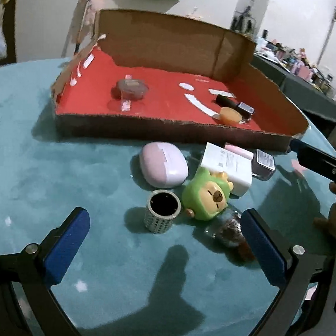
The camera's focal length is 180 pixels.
**Question:** I need to know: is the red-lined cardboard tray at 159,129 nearer the camera than the pink earbud case at 163,164 is?
**Answer:** nope

**Question:** If you stretched a string from the teal cloth at 16,175 straight to the red-lined cardboard tray at 159,129, how long would it be, in centimeters?
**Answer:** 17 cm

**Question:** At what distance from the camera does the spot at 41,167 appear, in centimeters?
**Answer:** 16 cm

**Question:** Quick check: how far is the spot at 234,82 from the green toy at 207,194, in centimeters?
**Answer:** 38 cm

**Question:** Tell me the distance between the spot at 175,27 and the pink earbud case at 163,164. (in centimeters)
**Answer:** 33 cm

**Question:** the depth at the brown round case at 132,87, in centimeters?
**Answer:** 26 cm

